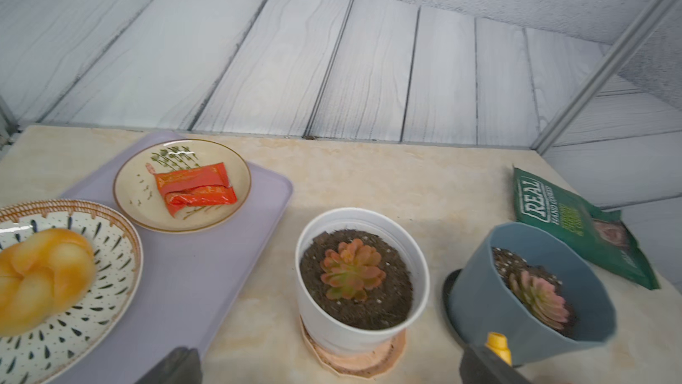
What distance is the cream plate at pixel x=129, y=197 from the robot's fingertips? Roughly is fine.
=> around 15 inches
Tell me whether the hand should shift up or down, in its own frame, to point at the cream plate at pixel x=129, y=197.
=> down
